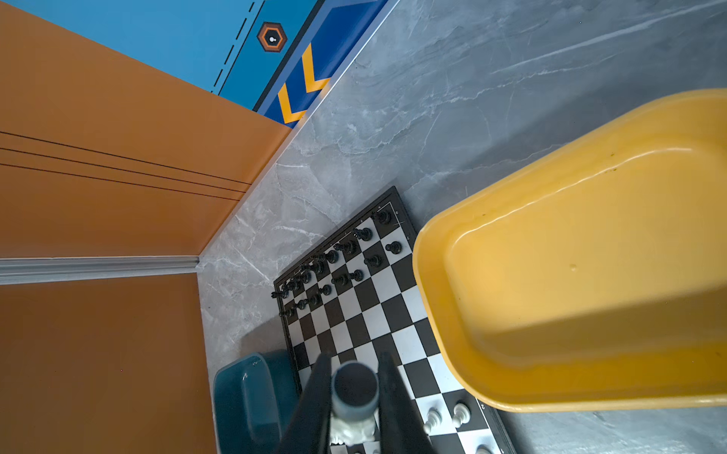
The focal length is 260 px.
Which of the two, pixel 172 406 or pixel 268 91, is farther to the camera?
pixel 172 406

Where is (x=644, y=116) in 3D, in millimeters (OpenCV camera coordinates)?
(187, -69, 176)

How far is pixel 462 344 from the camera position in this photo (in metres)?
0.27

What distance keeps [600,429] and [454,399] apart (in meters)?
0.12

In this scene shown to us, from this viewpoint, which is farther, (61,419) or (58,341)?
(58,341)

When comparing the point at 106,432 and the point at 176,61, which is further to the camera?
the point at 106,432

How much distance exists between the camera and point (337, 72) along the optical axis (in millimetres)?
466

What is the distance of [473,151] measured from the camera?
304 mm

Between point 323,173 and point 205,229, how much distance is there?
519 mm

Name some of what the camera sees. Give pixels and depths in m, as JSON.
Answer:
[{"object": "dark teal tray", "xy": [243, 393], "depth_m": 0.573}, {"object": "yellow tray", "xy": [432, 294], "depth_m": 0.269}]

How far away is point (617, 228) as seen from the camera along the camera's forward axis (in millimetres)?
224

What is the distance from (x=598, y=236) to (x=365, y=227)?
24.6 cm

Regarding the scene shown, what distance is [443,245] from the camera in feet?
0.98

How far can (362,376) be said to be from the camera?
0.08 m

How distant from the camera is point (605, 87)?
237 millimetres

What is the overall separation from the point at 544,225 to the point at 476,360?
14.2 cm

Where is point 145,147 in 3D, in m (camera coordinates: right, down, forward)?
(-0.423, -0.144, 0.475)

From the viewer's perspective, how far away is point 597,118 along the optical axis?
0.781ft
